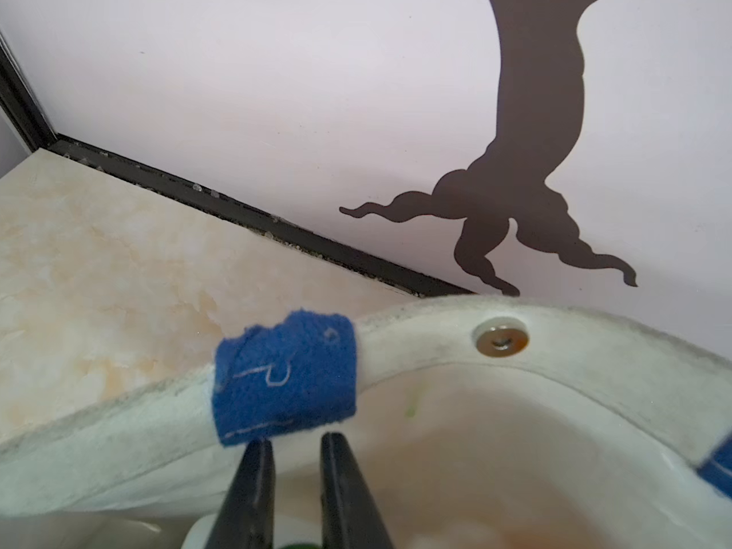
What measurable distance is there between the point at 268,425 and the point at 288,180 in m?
0.343

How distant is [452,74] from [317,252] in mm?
212

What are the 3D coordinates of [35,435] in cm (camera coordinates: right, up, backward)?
(-8.1, -3.7, -8.4)

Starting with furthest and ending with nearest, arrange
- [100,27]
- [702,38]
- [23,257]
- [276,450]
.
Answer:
[23,257] > [100,27] > [702,38] > [276,450]

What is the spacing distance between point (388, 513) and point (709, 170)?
0.292 meters

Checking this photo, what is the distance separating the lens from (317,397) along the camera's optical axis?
0.303 feet

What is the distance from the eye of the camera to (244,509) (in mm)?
71

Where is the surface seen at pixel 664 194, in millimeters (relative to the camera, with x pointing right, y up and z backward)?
(206, 55, -310)

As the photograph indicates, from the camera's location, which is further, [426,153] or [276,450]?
[426,153]

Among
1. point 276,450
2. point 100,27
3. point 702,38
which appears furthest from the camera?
point 100,27

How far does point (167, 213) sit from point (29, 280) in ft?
0.496

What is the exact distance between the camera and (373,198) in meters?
0.388

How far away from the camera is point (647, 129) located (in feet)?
0.919

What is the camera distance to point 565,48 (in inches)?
10.08

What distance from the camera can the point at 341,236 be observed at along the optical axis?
433mm

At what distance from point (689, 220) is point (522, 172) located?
0.372 ft

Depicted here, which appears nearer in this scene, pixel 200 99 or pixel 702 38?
pixel 702 38

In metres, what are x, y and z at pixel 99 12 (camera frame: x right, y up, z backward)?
(-0.259, 0.239, -0.319)

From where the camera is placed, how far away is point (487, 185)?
34.4 cm

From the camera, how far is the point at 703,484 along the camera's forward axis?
0.113 meters

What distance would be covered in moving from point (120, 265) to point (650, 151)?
1.488 ft

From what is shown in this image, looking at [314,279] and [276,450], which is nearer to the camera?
[276,450]

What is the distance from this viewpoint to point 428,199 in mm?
370
